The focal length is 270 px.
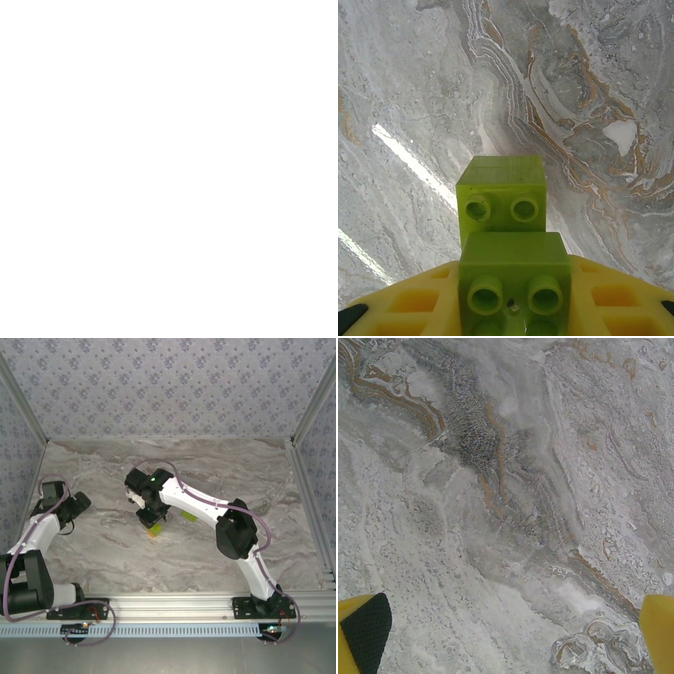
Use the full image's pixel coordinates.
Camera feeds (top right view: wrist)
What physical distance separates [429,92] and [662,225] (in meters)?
0.17

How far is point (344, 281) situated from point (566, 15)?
0.24 m

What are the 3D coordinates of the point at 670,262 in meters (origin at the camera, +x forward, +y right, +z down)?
(0.185, 0.113, 0.065)

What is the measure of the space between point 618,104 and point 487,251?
120 mm

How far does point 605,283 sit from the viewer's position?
71 millimetres

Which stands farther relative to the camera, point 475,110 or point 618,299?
point 475,110

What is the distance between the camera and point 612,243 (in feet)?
0.60

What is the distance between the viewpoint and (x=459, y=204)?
95 mm

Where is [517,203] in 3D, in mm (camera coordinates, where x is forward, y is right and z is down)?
(92, 4, 12)

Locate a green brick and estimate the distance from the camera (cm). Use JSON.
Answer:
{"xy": [509, 276], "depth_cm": 7.6}

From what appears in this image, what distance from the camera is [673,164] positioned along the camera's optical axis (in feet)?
0.54

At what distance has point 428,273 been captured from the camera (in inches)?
3.14

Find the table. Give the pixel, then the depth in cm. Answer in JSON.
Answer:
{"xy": [390, 105], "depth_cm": 16.5}

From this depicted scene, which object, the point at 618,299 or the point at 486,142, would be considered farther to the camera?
the point at 486,142

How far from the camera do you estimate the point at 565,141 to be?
16.5 centimetres

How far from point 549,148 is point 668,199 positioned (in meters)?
0.08

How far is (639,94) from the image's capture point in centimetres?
15.3

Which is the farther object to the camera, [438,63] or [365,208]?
[365,208]

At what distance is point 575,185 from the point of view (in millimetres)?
172
